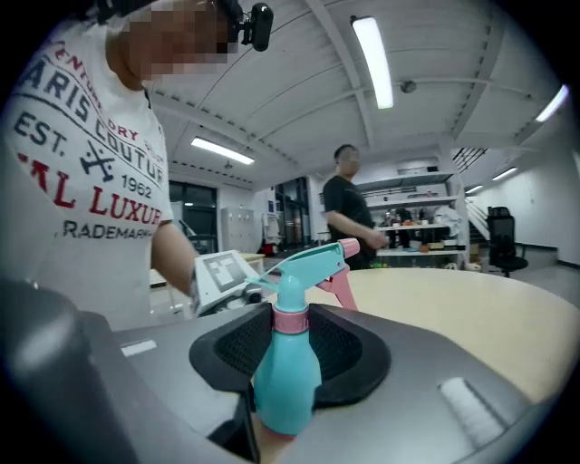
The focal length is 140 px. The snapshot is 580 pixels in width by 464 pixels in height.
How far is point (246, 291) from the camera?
0.17m

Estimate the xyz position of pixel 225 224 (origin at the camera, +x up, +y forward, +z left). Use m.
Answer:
(0.274, 3.417, 1.751)

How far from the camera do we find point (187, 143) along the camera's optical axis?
195.3 centimetres

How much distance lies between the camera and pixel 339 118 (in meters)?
1.82

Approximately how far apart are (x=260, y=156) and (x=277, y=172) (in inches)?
37.92

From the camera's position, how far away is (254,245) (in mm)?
4117

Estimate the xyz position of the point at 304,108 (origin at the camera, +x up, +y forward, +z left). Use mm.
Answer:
(1925, 1631, -212)

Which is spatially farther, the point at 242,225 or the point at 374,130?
the point at 242,225

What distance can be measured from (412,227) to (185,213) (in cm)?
494.0

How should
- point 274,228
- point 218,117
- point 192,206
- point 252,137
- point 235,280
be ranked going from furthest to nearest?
point 274,228
point 192,206
point 252,137
point 218,117
point 235,280

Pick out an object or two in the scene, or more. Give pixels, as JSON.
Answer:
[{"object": "pink collar", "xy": [292, 318]}]

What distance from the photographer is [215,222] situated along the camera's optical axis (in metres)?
3.65

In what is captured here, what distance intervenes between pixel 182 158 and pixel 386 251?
4.53m

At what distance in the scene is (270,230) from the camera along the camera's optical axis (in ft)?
15.96

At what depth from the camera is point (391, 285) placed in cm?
46.7

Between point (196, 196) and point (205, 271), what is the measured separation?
4211mm

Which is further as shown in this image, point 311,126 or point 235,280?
point 311,126

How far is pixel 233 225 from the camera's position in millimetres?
3459
